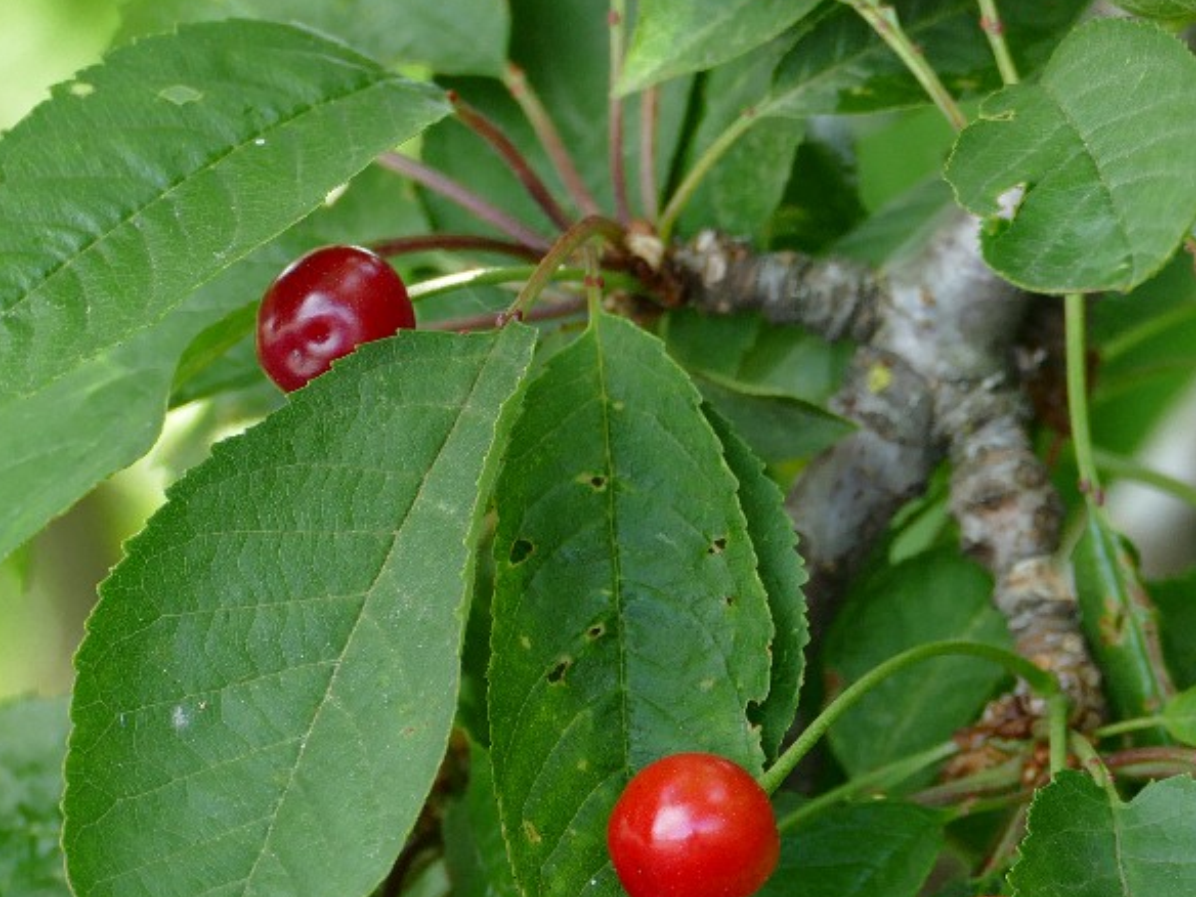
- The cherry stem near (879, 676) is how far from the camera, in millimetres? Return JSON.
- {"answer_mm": 294}
